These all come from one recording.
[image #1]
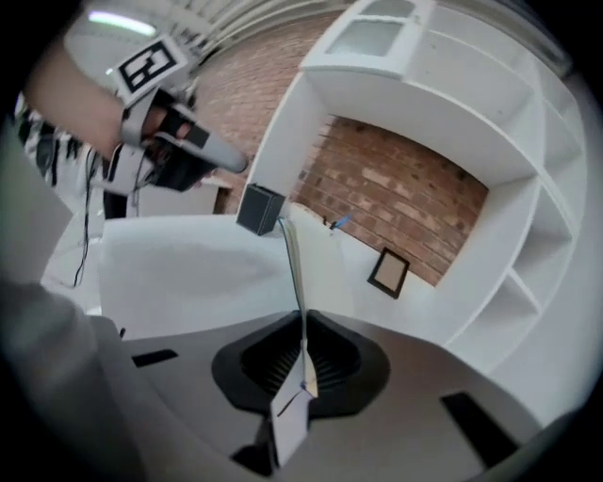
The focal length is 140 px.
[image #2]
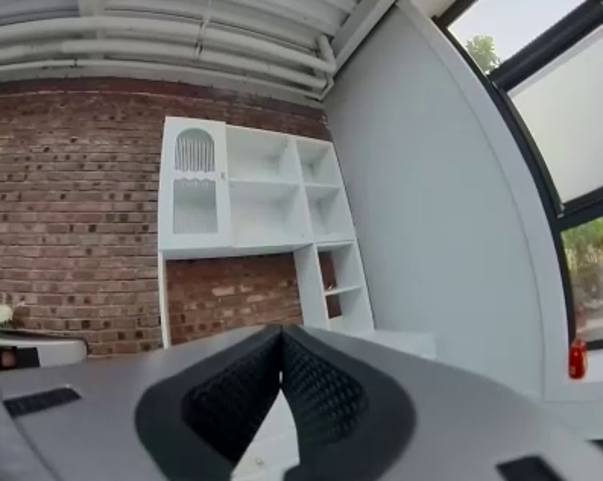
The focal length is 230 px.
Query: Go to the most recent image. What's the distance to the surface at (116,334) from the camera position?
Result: 84.7 cm
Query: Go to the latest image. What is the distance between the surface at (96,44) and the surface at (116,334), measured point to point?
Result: 159.5 cm
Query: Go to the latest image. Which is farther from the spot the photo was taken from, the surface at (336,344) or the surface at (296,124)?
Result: the surface at (296,124)
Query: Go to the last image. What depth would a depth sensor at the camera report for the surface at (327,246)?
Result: 119.9 cm
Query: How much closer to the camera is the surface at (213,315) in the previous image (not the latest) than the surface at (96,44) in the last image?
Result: 57.2 cm
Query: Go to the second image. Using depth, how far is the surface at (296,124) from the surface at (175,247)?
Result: 137.4 cm
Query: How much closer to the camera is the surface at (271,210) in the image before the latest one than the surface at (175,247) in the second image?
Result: 43.0 cm
